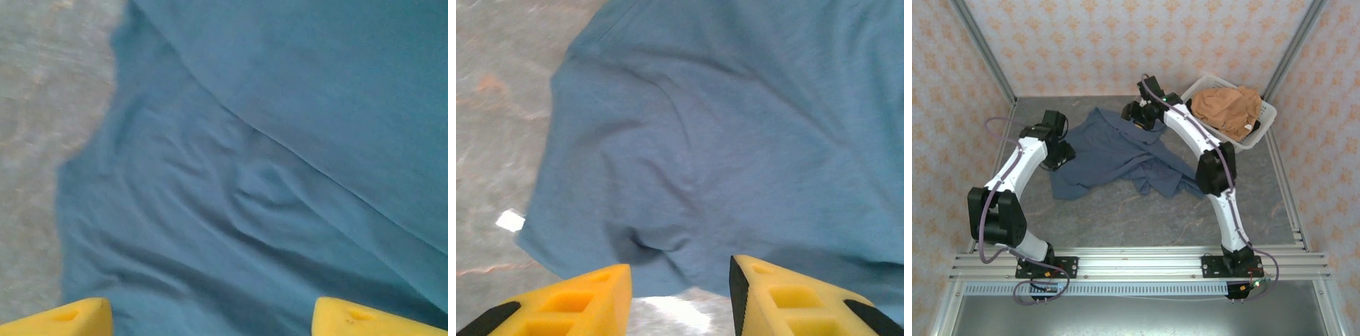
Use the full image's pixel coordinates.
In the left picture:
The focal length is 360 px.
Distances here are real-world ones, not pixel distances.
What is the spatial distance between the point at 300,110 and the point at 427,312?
0.434 ft

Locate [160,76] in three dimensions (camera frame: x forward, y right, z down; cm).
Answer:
(28.6, -5.1, -7.3)

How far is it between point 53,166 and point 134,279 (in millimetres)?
161

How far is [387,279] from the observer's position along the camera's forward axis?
0.654 feet

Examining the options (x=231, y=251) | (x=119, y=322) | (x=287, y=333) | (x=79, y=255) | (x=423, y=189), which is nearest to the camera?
(x=423, y=189)

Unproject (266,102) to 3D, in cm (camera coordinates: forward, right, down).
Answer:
(23.5, 2.8, -4.3)

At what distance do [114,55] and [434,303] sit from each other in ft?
0.983

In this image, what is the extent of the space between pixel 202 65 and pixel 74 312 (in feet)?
0.700

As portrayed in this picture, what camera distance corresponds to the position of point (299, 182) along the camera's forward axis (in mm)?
225

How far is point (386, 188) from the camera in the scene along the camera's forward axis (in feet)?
0.648

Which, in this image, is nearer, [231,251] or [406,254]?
[406,254]

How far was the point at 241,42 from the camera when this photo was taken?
0.243 meters

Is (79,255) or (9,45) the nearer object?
(79,255)

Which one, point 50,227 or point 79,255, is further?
point 50,227

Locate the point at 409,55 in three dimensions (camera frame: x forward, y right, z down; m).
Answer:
(0.188, 0.096, -0.058)

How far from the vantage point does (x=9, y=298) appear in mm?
470

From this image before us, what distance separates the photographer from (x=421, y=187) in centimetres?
18.8

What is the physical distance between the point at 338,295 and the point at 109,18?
290 millimetres

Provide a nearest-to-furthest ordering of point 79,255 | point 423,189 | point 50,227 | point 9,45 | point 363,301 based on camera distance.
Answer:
point 423,189, point 363,301, point 79,255, point 50,227, point 9,45

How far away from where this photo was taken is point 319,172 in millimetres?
218

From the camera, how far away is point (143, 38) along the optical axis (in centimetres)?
29.4

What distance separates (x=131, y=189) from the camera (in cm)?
31.4

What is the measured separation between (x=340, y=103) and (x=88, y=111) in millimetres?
239
